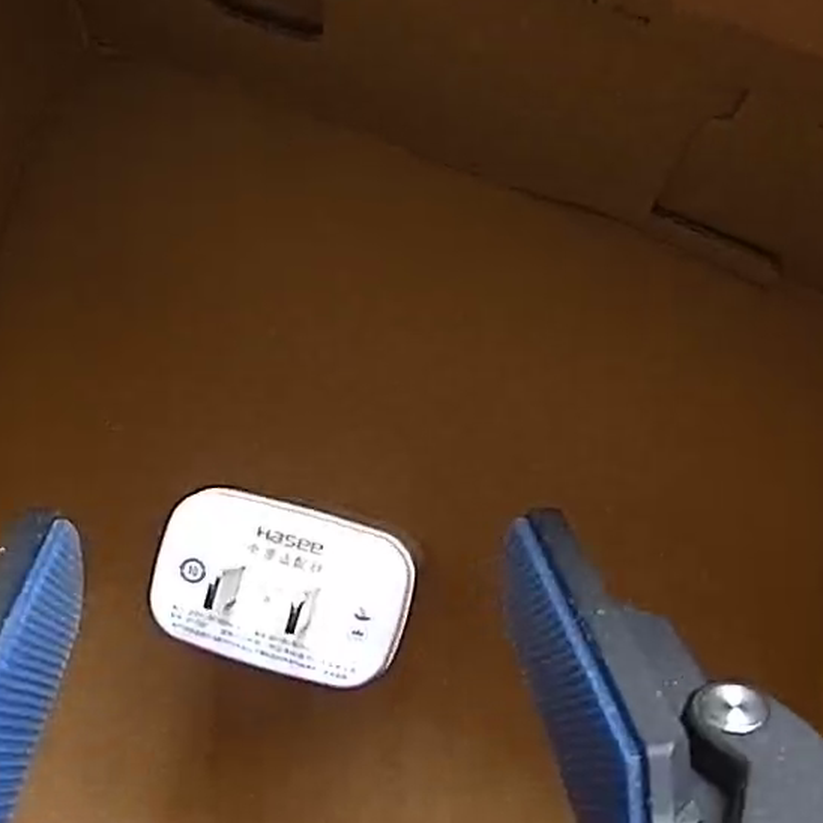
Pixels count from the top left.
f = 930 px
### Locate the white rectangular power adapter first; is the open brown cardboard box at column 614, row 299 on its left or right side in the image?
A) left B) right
B

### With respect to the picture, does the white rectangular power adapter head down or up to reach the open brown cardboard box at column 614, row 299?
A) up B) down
A

